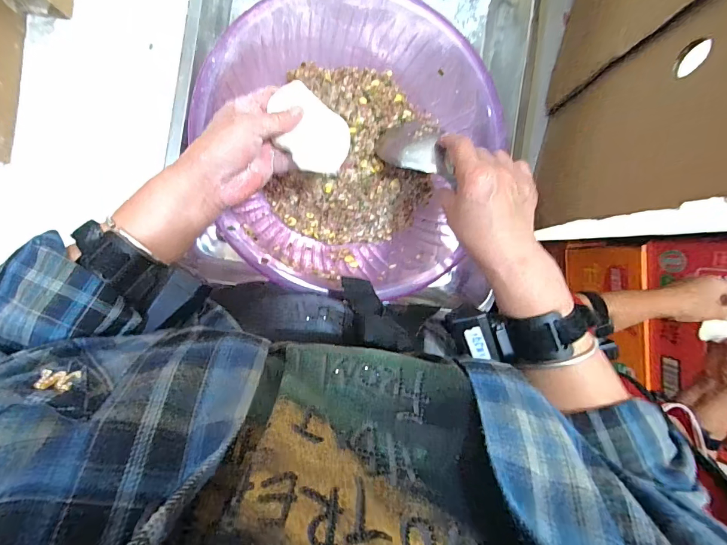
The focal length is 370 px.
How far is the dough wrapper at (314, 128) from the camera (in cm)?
33.6
